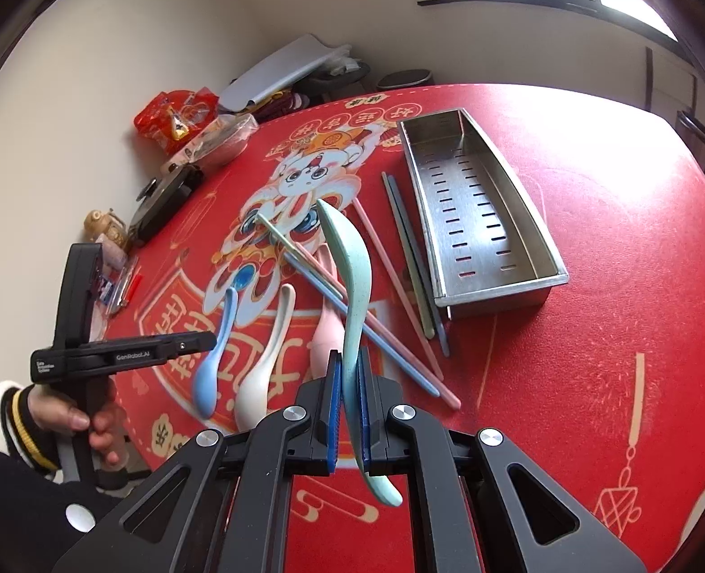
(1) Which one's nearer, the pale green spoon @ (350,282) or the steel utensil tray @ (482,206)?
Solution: The pale green spoon
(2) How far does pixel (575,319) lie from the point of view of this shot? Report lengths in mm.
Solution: About 161 millimetres
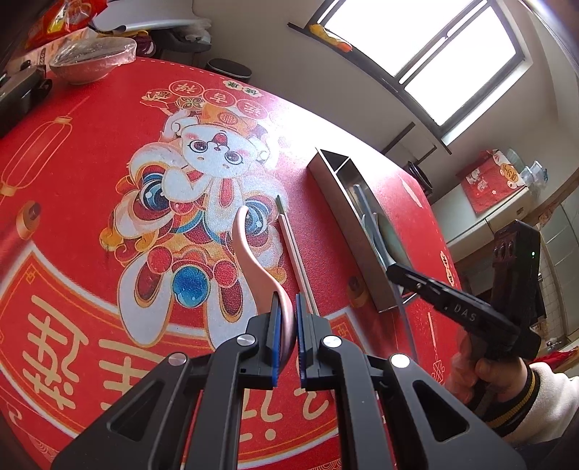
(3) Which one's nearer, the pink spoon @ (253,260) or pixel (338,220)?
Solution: The pink spoon @ (253,260)
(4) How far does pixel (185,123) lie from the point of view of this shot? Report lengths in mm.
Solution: About 279 millimetres
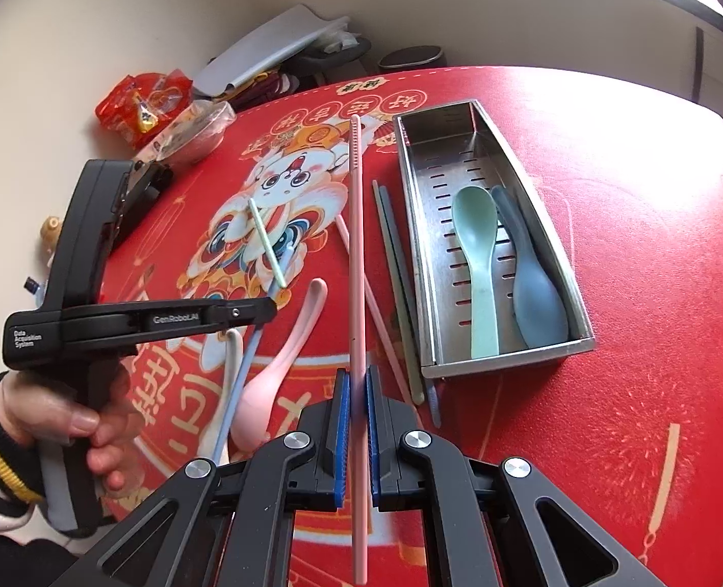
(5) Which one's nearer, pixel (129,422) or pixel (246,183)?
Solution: Pixel (129,422)
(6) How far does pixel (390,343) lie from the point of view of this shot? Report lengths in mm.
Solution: About 212 millimetres
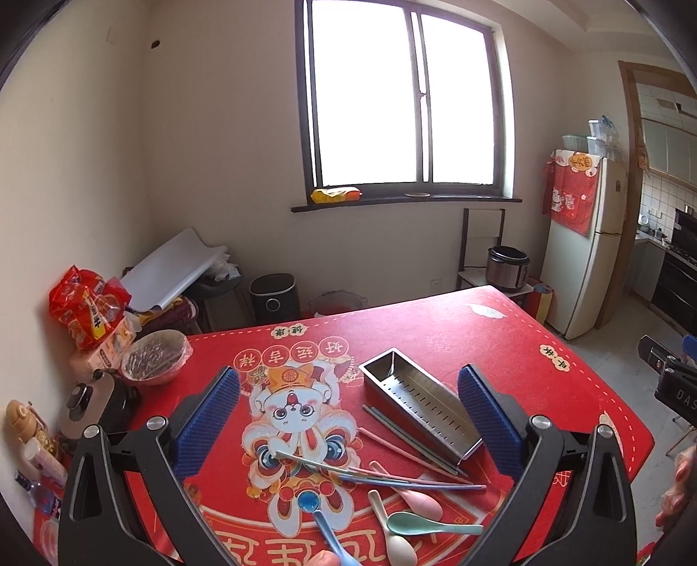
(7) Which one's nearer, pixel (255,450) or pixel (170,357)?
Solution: Pixel (255,450)
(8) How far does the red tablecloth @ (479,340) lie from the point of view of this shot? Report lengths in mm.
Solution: About 628 millimetres
